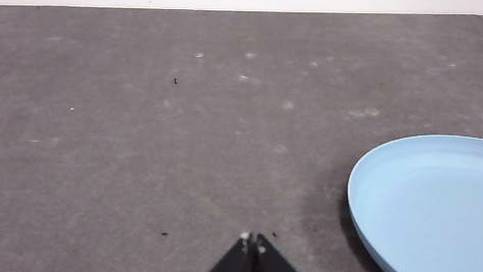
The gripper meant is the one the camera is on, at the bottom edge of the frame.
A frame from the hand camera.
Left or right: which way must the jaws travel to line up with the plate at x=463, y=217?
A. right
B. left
A
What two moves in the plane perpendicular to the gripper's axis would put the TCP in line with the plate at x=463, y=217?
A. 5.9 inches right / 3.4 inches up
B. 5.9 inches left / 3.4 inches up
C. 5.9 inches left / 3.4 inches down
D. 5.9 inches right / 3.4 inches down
D
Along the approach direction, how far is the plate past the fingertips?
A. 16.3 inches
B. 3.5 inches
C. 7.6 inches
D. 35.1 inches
C
